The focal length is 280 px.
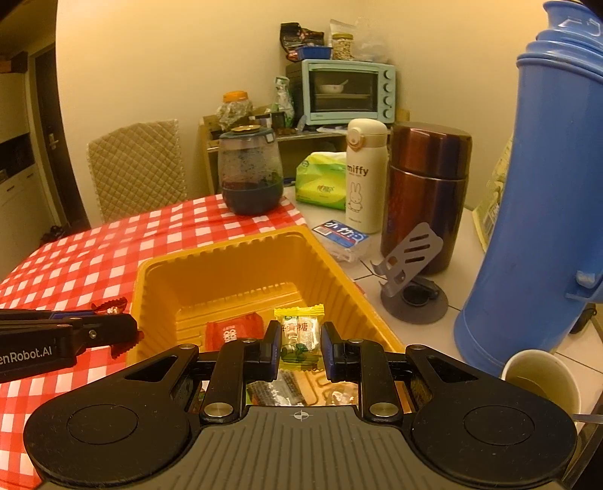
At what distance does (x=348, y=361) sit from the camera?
93 millimetres

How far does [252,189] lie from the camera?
0.499m

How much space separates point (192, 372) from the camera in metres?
0.080

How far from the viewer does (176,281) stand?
0.317 metres

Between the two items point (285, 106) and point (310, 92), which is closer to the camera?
point (310, 92)

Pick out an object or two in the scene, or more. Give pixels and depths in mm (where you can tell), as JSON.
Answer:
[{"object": "paper cup", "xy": [543, 381]}, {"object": "red candy", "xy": [110, 306]}, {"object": "phone stand", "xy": [413, 271], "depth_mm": 280}, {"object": "yellow-green wrapped candy", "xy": [300, 332], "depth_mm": 137}, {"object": "red snack packet", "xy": [234, 332]}, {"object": "tray", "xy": [241, 256], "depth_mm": 336}]

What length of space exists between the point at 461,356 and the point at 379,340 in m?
0.124

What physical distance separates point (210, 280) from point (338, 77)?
1089mm

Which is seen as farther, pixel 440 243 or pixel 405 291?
pixel 405 291

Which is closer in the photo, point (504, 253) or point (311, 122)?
point (504, 253)

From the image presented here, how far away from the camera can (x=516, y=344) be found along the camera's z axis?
191 millimetres

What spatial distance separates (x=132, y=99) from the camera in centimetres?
100.4

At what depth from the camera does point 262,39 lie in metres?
1.056

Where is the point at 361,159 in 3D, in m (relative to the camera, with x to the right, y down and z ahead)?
(0.092, -0.150, 0.395)

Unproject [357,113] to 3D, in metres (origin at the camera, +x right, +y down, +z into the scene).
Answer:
(0.252, -0.650, 1.111)

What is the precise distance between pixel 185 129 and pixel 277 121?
1.541 feet

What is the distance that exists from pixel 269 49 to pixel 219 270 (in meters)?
1.293

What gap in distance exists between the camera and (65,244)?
1.657 feet
